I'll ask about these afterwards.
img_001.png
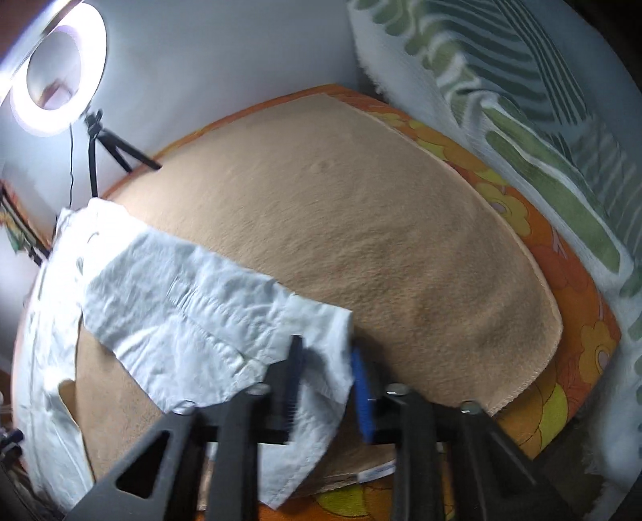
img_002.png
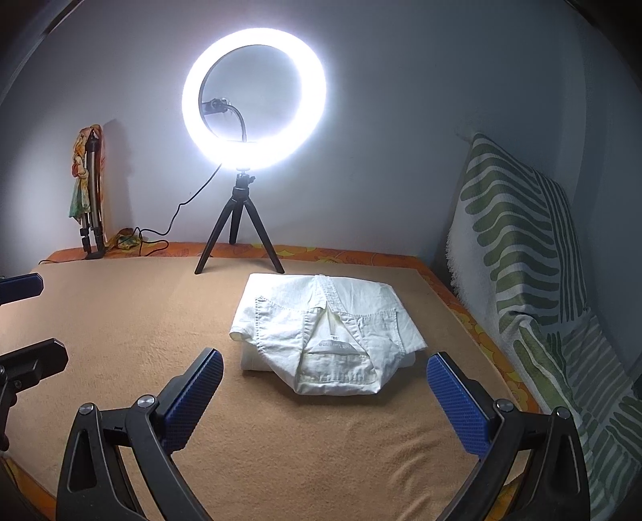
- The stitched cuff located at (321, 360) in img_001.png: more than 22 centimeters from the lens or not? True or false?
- False.
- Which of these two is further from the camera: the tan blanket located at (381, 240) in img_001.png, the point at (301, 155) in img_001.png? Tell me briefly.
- The point at (301, 155) in img_001.png is the more distant one.
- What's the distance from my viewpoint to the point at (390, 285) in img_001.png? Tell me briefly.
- Maybe 16 centimeters.
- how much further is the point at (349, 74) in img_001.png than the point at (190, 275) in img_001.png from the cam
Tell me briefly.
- 24 centimeters more distance.
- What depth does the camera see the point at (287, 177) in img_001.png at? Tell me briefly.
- 25 centimeters, roughly.
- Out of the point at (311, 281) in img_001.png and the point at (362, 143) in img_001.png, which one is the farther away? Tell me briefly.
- That would be the point at (362, 143) in img_001.png.
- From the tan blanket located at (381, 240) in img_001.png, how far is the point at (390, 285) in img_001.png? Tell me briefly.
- approx 4 centimeters
